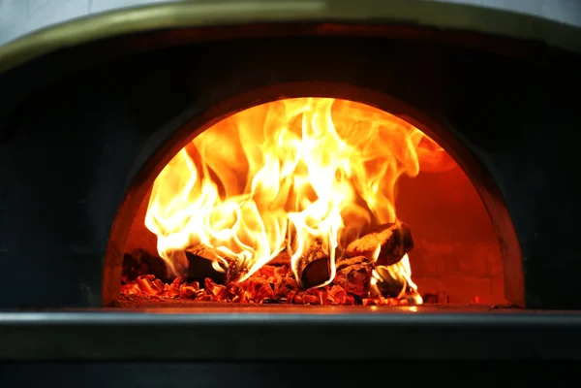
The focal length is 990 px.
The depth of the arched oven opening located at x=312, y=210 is 132 cm.
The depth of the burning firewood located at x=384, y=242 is 127 cm.
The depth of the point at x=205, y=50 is 111 cm.
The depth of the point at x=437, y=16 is 98 cm.
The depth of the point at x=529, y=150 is 111 cm.
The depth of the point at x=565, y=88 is 110 cm.
